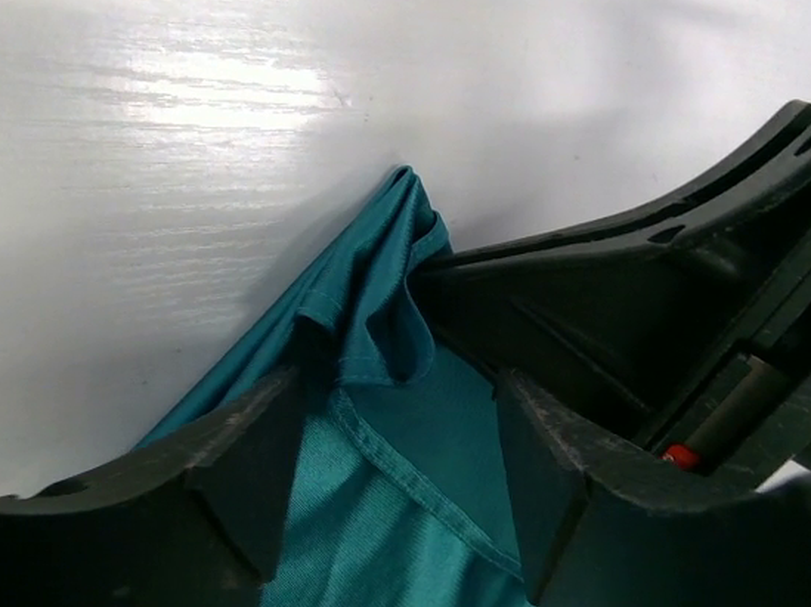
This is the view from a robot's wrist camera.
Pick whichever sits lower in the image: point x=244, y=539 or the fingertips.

point x=244, y=539

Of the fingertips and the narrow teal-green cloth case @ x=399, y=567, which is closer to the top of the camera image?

the fingertips

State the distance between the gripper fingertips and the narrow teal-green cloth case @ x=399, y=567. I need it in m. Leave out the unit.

0.100

